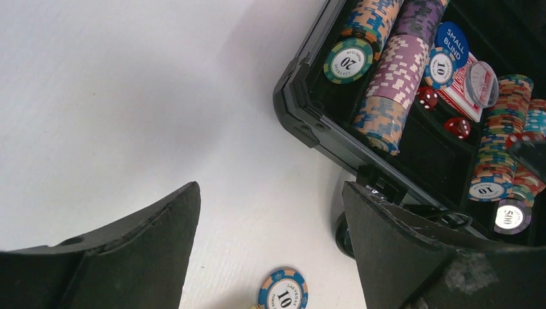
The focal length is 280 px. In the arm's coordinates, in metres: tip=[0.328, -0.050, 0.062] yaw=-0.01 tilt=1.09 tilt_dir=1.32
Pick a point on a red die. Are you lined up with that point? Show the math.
Red die: at (526, 136)
Spot straight below the gripper: (239, 191)
Error right in the picture ≈ 0.206 m
Error up in the picture ≈ 0.042 m
Picture right, in the arm's axes = (cos(yaw), sin(yaw)) = (cos(-0.01), sin(-0.01)) = (1.000, -0.010)
Picture up, in the arm's axes = (-sin(yaw), cos(yaw)) = (0.010, 1.000)
Move = error right · picture right + error up · picture up = 0.206 · (1.000, -0.010) + 0.042 · (0.010, 1.000) = (0.206, 0.040) m
Target = tip + move = (0.328, -0.050) + (0.206, 0.040) = (0.534, -0.010) m
Length of the move = √(0.206² + 0.040²) = 0.210 m
Lined up (within 0.02 m)? 0.210 ≥ 0.02, so no
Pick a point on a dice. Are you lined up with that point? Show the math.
Dice: at (458, 125)
Spot straight below the gripper: (239, 191)
Error right in the picture ≈ 0.220 m
Error up in the picture ≈ 0.067 m
Picture right, in the arm's axes = (cos(yaw), sin(yaw)) = (cos(-0.01), sin(-0.01)) = (1.000, -0.010)
Picture up, in the arm's axes = (-sin(yaw), cos(yaw)) = (0.010, 1.000)
Move = error right · picture right + error up · picture up = 0.220 · (1.000, -0.010) + 0.067 · (0.010, 1.000) = (0.221, 0.065) m
Target = tip + move = (0.328, -0.050) + (0.221, 0.065) = (0.549, 0.015) m
Length of the move = √(0.221² + 0.065²) = 0.230 m
Lined up (within 0.02 m)? 0.230 ≥ 0.02, so no
